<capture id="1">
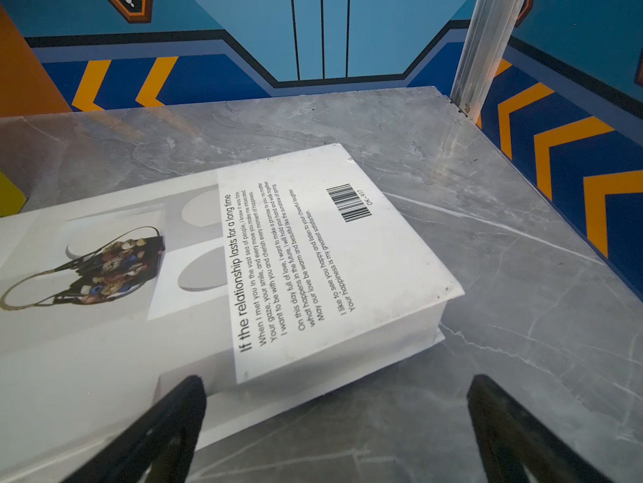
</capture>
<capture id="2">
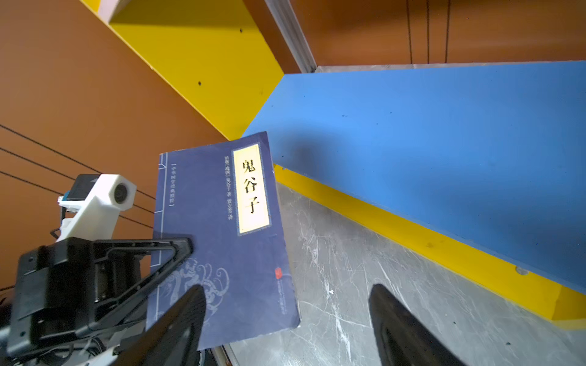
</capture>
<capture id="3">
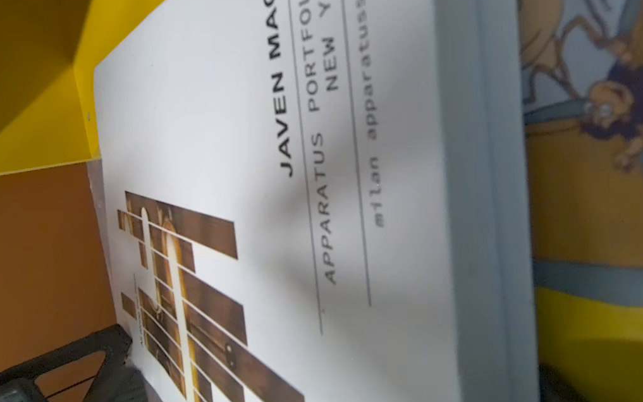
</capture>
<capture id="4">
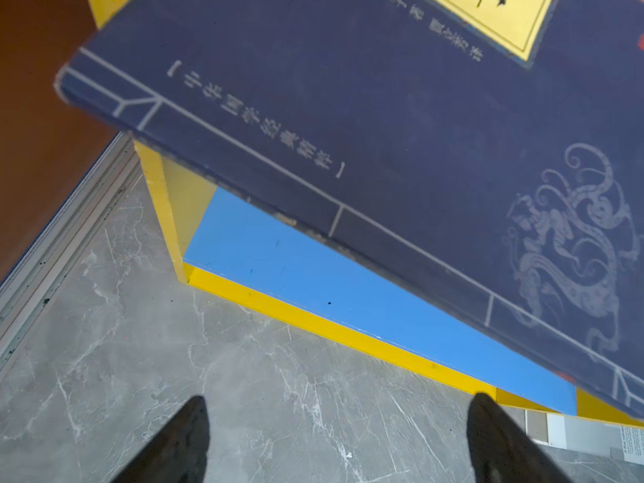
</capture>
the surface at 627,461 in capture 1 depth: 13 centimeters
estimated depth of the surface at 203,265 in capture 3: 16 centimeters
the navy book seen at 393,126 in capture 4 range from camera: 10 centimeters
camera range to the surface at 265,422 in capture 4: 46 centimeters
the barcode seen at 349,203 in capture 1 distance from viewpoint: 18 centimeters
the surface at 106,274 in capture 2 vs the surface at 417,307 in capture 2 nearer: the surface at 106,274 in capture 2
